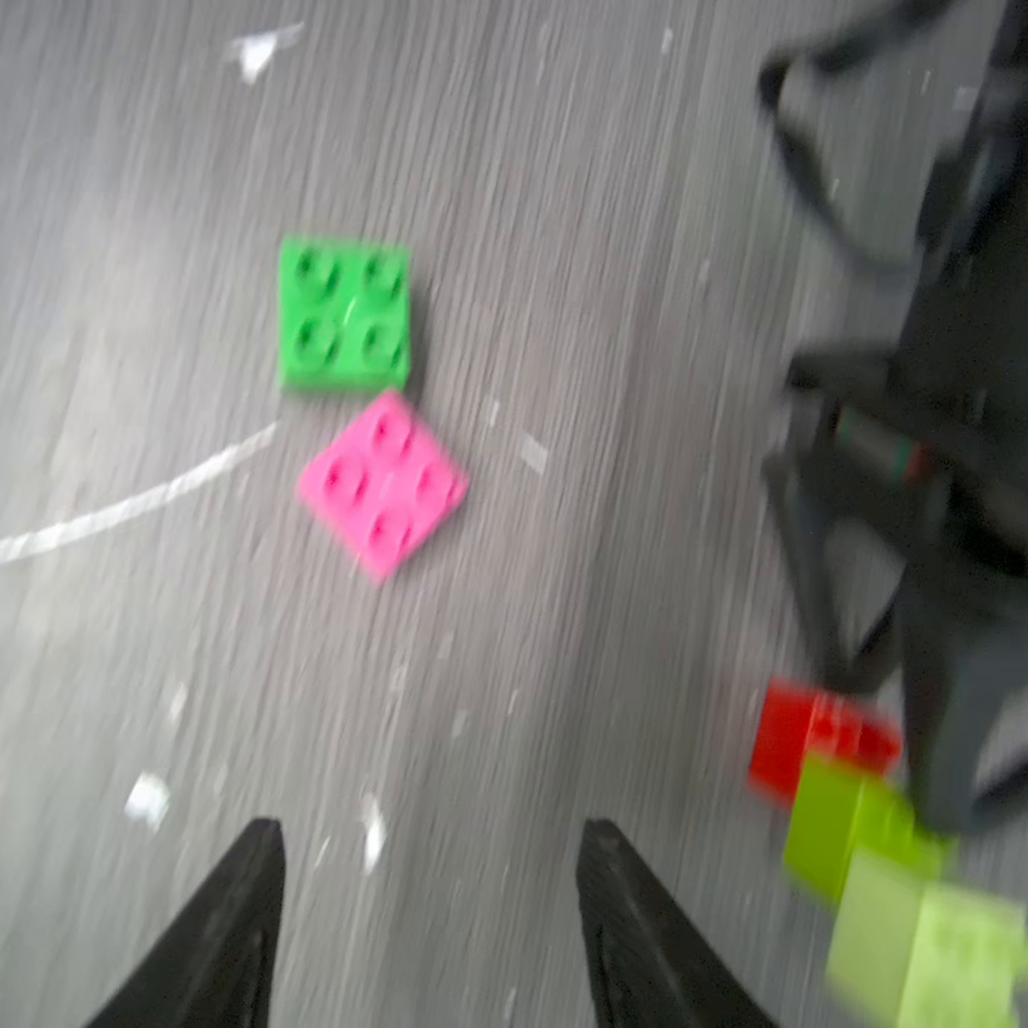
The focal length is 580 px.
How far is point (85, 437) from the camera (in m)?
0.148
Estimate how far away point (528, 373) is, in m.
0.171
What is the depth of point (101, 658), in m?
0.149
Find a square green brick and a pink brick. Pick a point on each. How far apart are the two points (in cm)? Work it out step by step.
Square green brick: pixel (347, 287), depth ≈ 14.2 cm
Pink brick: pixel (381, 487), depth ≈ 14.4 cm
Difference in the image plane ≈ 4.7 cm
Depth difference = 14.4 - 14.2 = 0.2 cm
Total distance = sqrt(difference in the image plane^2 + depth difference^2) = sqrt(4.7^2 + 0.2^2) = 4.7 cm
